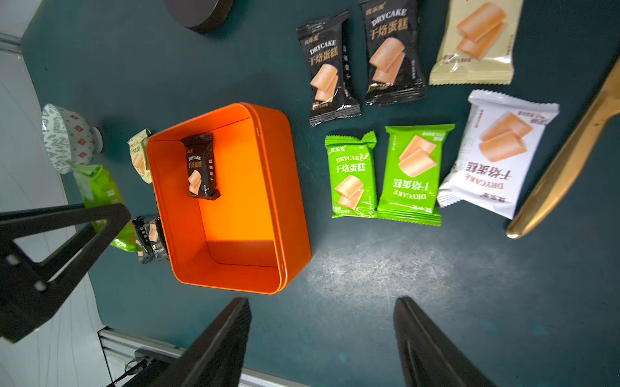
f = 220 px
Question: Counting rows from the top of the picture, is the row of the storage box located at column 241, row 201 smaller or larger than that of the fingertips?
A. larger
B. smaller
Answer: B. smaller

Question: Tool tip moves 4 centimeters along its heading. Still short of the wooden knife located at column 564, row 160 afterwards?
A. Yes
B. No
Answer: A. Yes

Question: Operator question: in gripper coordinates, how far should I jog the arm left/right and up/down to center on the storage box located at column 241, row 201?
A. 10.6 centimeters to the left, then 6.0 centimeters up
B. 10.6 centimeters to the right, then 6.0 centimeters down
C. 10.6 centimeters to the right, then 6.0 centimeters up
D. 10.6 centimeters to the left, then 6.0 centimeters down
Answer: D. 10.6 centimeters to the left, then 6.0 centimeters down

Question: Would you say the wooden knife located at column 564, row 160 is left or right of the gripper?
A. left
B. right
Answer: B. right

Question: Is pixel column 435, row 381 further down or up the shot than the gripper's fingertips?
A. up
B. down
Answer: B. down

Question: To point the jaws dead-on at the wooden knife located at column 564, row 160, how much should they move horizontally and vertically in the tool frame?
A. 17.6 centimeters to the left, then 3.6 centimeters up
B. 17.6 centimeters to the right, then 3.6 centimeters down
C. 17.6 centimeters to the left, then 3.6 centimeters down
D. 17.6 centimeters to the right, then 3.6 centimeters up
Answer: D. 17.6 centimeters to the right, then 3.6 centimeters up

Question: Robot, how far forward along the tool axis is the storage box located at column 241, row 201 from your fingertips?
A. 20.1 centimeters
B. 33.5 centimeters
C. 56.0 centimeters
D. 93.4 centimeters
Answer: A. 20.1 centimeters

